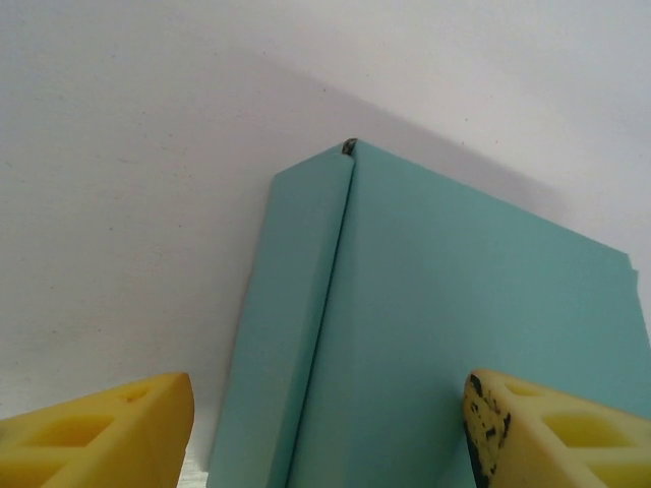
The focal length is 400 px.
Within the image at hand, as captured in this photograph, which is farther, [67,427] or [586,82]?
[586,82]

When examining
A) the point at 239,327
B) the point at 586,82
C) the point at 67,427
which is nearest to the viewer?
the point at 67,427

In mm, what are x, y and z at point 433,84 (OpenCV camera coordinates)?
(47, -67, 166)

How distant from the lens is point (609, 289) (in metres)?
0.14

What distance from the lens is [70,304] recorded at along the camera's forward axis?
0.354 feet

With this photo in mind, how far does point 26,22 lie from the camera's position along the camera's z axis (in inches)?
4.02

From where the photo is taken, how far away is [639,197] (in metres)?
0.25

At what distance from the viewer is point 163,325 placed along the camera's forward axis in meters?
0.12

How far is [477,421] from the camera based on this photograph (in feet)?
0.27

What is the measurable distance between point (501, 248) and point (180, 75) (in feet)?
0.35

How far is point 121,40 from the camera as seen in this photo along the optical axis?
11.2 cm

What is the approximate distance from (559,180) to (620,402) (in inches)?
4.64

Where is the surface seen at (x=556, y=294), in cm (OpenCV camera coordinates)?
(7.3, 1.6, 12.4)

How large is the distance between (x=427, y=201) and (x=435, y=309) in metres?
0.03

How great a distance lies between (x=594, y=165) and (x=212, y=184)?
214 mm

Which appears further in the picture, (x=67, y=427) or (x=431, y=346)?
(x=431, y=346)

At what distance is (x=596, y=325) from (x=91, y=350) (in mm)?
158

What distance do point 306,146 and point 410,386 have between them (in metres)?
0.09

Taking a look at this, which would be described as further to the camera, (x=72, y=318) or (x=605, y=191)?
(x=605, y=191)

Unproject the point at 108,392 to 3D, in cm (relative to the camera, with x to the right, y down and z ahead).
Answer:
(-4.1, 2.9, 7.7)

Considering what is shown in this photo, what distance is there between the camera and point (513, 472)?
70mm

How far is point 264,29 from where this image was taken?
0.13 m

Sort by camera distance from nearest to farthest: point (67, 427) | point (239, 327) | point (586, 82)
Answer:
point (67, 427), point (239, 327), point (586, 82)
